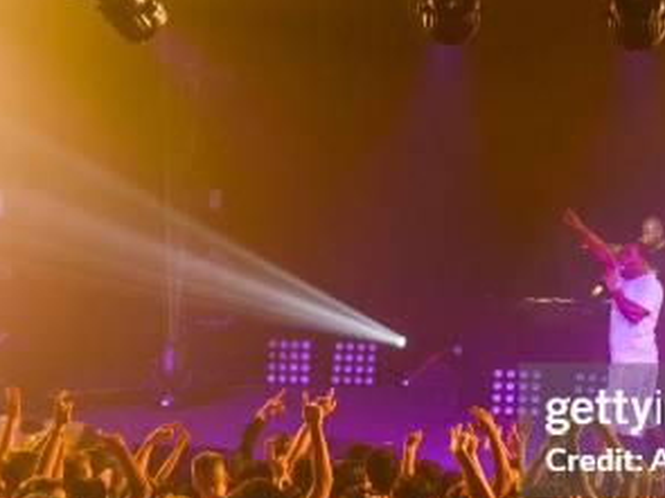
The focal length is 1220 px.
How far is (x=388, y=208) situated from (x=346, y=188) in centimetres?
53

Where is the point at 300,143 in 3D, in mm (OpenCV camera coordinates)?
(-338, -1148, 13298)

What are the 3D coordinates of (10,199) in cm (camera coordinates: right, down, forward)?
(-321, -49, 1239)

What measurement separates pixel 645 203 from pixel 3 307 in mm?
6492

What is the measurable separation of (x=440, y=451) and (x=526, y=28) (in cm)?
454

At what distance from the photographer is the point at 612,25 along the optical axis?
6.90 m

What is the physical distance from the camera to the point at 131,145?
41.8ft

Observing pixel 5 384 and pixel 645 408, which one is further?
pixel 5 384

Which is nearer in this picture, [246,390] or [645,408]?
[645,408]

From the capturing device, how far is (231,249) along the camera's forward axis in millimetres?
13185

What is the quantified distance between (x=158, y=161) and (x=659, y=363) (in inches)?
215

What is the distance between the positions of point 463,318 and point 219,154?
320 centimetres

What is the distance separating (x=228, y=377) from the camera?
12732 millimetres

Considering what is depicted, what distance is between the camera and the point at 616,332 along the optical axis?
10144mm

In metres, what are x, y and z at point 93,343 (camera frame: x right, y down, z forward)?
(-2.45, 0.98, 12.67)

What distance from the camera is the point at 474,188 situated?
12763 millimetres

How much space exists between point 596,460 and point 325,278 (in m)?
5.60

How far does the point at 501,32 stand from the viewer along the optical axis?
40.6 ft

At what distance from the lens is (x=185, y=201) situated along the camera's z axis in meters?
13.0

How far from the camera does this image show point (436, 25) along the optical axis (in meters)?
7.13

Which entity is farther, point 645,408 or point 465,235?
point 465,235
